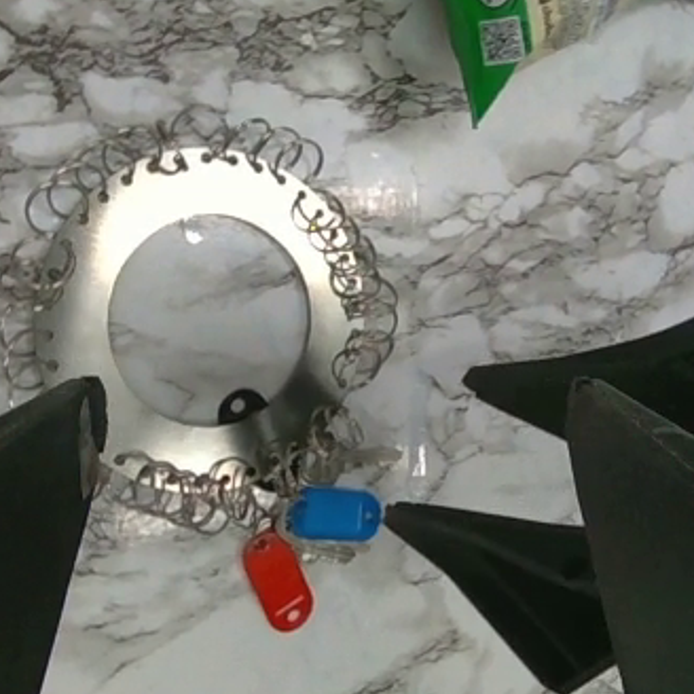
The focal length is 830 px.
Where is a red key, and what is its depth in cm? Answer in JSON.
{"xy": [274, 572], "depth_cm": 35.3}
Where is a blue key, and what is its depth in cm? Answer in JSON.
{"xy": [326, 513], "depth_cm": 36.2}
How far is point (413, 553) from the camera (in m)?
0.395
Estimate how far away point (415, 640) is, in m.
0.398
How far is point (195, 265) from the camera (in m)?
0.336
